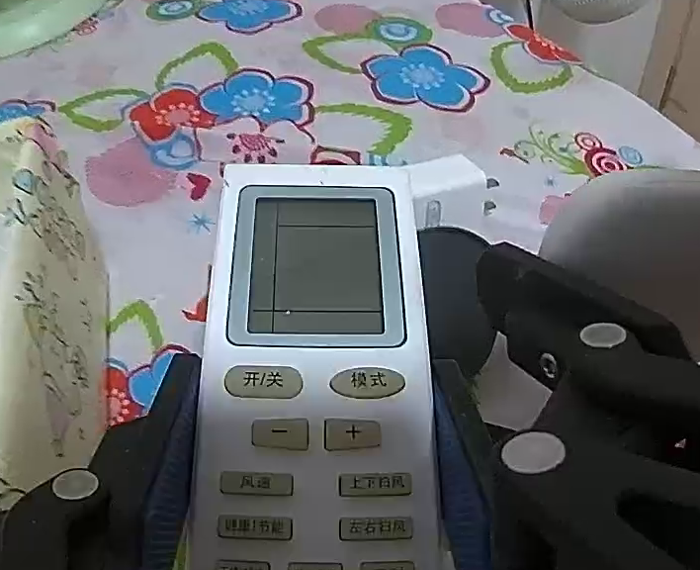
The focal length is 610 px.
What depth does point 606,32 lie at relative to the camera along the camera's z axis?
113.5cm

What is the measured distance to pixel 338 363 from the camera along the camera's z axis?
0.111 meters

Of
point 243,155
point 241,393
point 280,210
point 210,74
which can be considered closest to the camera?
point 241,393

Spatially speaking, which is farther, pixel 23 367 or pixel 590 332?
pixel 23 367

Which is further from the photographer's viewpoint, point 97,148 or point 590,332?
point 97,148

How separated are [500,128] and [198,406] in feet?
0.959

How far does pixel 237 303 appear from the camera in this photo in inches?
4.60

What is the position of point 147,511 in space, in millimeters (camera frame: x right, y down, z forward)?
(-27, 31, 75)

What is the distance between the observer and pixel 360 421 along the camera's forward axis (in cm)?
10.6

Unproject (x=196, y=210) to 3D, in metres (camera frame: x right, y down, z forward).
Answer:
(-0.079, -0.038, 0.304)

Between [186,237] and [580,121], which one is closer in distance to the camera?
[186,237]

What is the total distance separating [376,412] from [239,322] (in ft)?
0.101

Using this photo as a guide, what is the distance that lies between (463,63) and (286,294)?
328mm

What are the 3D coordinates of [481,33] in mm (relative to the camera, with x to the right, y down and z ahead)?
(102, -188, 425)

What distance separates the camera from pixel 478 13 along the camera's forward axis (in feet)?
1.462

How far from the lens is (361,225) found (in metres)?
0.128

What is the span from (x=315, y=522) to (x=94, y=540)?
3.8 cm

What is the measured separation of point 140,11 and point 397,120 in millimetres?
267

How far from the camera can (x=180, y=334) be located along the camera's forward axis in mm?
256

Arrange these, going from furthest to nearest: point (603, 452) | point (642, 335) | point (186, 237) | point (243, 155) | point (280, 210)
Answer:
point (243, 155), point (186, 237), point (280, 210), point (642, 335), point (603, 452)

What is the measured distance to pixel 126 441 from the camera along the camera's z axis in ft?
0.286

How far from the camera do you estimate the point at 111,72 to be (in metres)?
0.393
